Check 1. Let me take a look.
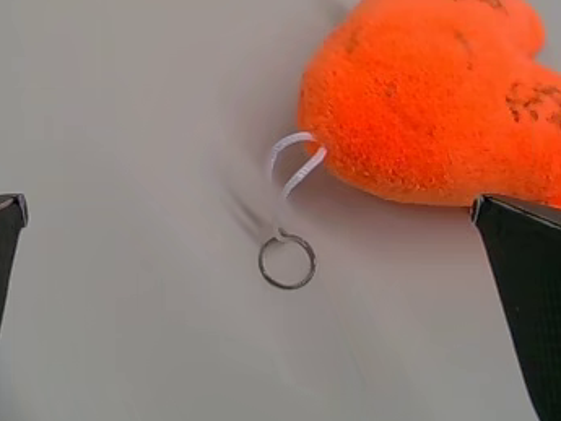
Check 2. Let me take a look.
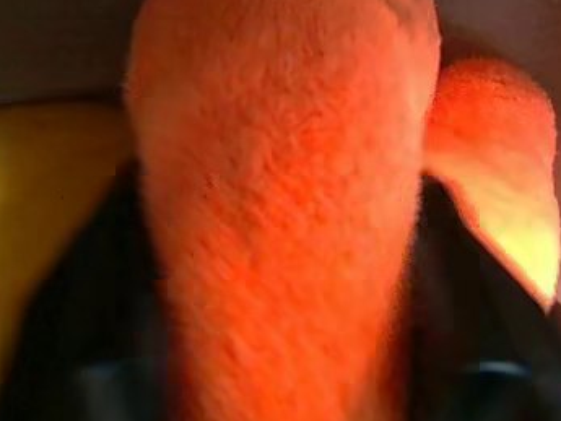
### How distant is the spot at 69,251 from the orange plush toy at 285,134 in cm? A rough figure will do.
3 cm

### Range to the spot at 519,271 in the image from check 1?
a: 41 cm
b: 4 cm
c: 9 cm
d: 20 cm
c: 9 cm

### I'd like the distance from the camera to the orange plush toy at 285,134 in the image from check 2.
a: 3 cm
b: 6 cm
b: 6 cm

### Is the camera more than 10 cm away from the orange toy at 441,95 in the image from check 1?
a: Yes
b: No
a: Yes

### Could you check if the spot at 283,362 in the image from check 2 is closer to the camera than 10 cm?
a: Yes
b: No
a: Yes

